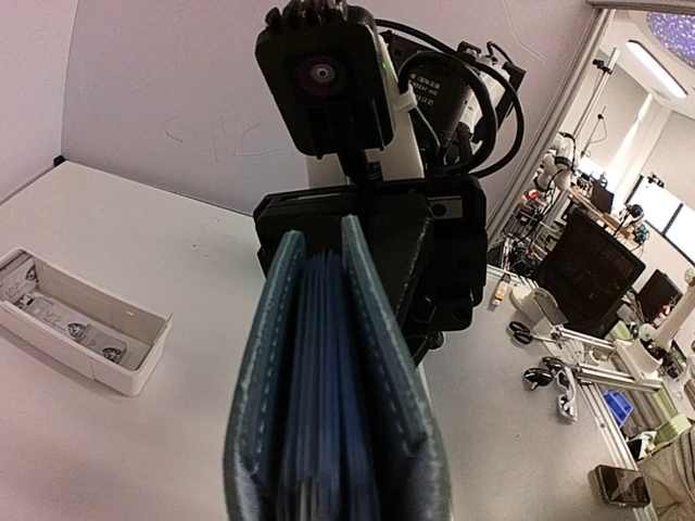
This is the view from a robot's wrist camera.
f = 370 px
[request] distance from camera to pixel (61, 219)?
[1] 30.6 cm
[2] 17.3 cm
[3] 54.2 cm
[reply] 3
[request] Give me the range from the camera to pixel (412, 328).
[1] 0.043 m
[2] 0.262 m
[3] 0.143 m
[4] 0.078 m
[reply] 3
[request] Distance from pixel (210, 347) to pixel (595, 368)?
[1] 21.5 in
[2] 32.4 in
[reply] 2
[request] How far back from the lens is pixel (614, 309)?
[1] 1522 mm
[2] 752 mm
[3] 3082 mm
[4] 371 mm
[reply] 1
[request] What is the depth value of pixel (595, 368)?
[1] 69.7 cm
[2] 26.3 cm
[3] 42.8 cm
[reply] 1
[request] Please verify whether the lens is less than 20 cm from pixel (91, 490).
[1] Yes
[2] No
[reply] 2
